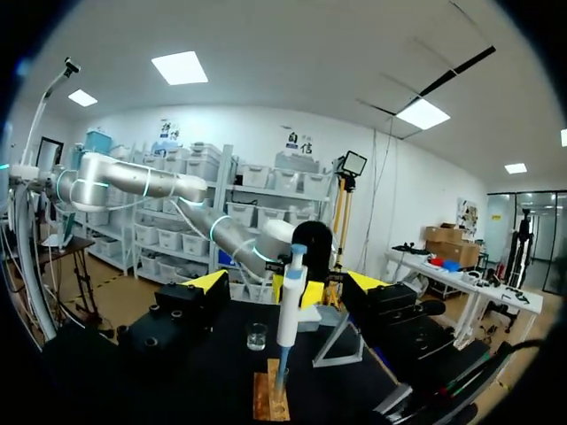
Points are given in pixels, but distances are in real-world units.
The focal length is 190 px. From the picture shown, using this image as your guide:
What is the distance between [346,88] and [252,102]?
4.273 ft

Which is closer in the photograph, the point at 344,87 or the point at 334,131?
the point at 344,87

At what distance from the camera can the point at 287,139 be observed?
8.065ft

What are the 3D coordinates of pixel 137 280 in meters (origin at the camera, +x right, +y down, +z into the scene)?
(-1.979, 0.967, 1.739)

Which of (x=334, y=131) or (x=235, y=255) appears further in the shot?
(x=334, y=131)

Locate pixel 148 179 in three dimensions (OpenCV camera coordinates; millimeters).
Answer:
(-442, -89, 471)

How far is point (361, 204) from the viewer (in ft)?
8.44

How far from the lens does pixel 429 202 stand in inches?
108.33

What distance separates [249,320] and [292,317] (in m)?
0.57

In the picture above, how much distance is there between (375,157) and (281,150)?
1446 millimetres

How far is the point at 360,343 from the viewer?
1.370 feet

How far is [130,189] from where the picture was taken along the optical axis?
434mm

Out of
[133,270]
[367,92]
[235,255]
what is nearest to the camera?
[235,255]

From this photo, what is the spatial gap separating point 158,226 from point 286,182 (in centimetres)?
192.9

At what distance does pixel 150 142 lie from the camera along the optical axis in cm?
224.8

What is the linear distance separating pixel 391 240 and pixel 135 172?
10.388 ft

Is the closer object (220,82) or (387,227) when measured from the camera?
(220,82)

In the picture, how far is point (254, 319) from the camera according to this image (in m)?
0.65

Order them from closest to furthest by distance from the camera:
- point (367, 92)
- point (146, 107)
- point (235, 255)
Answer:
point (235, 255), point (367, 92), point (146, 107)

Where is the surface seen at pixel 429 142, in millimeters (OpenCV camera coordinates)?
(2459, -1130, 2408)

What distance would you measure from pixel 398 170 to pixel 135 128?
4.51m

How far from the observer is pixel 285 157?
2442 mm

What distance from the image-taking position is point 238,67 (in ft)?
5.12
